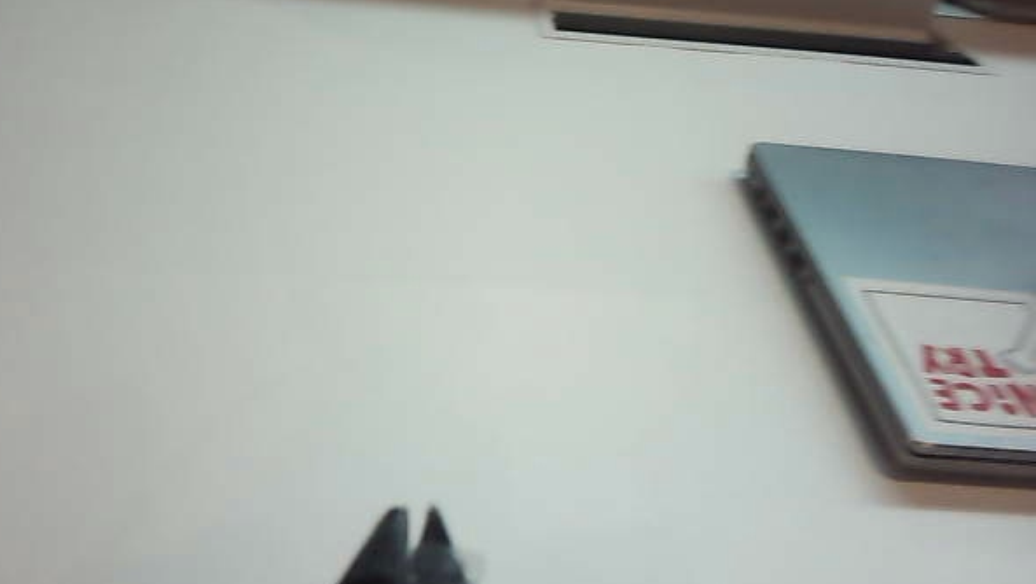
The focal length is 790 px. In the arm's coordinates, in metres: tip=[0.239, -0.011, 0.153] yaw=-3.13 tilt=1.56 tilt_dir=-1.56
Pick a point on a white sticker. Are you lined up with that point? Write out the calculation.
White sticker: at (960, 341)
Going straight down, the gripper lands: below the picture
Gap right in the picture ≈ 0.210 m
Gap up in the picture ≈ 0.201 m
Picture right, in the arm's axes = (cos(yaw), sin(yaw)) = (cos(-3.13), sin(-3.13)) = (-1.000, -0.012)
Picture up, in the arm's axes = (-sin(yaw), cos(yaw)) = (0.012, -1.000)
Move = gap right × picture right + gap up × picture up = 0.210 × (-1.000, -0.012) + 0.201 × (0.012, -1.000) = (-0.208, -0.204) m
Goal = tip + move = (0.239, -0.011) + (-0.208, -0.204) = (0.031, -0.215) m
Distance to move = √((-0.208)² + (-0.204)²) = 0.291 m
Lined up (within 0.02 m)? 0.291 ≥ 0.02, so no
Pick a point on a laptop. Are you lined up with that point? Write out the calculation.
Laptop: at (905, 252)
Going straight down, the gripper lands: below the picture
Gap right in the picture ≈ 0.215 m
Gap up in the picture ≈ 0.264 m
Picture right, in the arm's axes = (cos(yaw), sin(yaw)) = (cos(-3.13), sin(-3.13)) = (-1.000, -0.012)
Picture up, in the arm's axes = (-sin(yaw), cos(yaw)) = (0.012, -1.000)
Move = gap right × picture right + gap up × picture up = 0.215 × (-1.000, -0.012) + 0.264 × (0.012, -1.000) = (-0.212, -0.267) m
Goal = tip + move = (0.239, -0.011) + (-0.212, -0.267) = (0.027, -0.278) m
Distance to move = √((-0.212)² + (-0.267)²) = 0.341 m
Lined up (within 0.02 m)? 0.341 ≥ 0.02, so no
